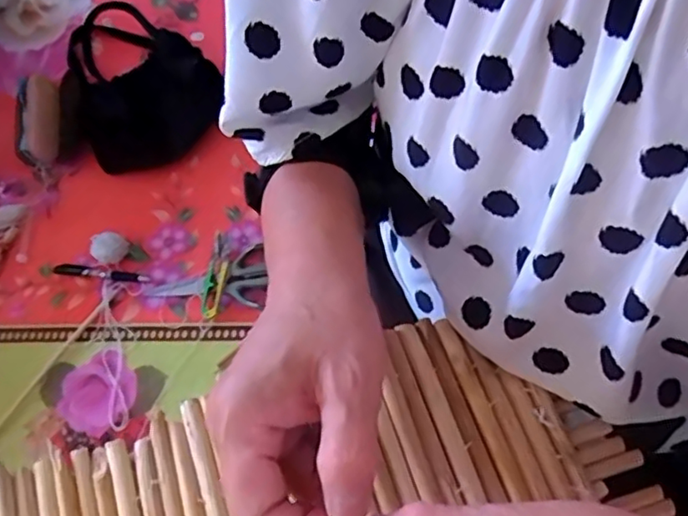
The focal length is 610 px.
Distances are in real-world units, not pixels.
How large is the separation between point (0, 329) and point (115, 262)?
17.1 cm

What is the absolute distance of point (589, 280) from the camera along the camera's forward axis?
0.880 ft

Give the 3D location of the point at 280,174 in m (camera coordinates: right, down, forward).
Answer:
(-0.033, -0.043, 0.317)

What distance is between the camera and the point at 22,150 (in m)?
0.860

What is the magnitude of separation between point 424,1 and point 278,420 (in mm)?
175

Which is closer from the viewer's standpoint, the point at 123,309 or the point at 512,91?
the point at 512,91

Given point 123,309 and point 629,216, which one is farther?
point 123,309

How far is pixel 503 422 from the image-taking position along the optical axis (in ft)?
1.027

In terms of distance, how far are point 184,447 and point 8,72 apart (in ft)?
2.906

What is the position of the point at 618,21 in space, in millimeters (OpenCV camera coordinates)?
(84, -73, 190)

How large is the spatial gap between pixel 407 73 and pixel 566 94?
0.083 metres

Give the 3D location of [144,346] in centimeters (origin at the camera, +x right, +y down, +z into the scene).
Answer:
(-25.6, 11.4, 78.4)

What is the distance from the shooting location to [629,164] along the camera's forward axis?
220mm

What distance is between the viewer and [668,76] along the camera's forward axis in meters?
0.191

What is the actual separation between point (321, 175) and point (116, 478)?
7.16 inches

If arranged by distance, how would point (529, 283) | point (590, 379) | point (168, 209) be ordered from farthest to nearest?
point (168, 209) > point (590, 379) > point (529, 283)

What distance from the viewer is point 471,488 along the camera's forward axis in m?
0.301

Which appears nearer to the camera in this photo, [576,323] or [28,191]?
[576,323]

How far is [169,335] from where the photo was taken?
2.585 feet

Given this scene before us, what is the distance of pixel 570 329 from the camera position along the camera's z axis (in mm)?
291

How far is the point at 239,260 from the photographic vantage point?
0.811 meters

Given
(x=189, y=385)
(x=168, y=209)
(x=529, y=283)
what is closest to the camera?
(x=529, y=283)

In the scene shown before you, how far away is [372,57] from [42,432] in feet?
2.195
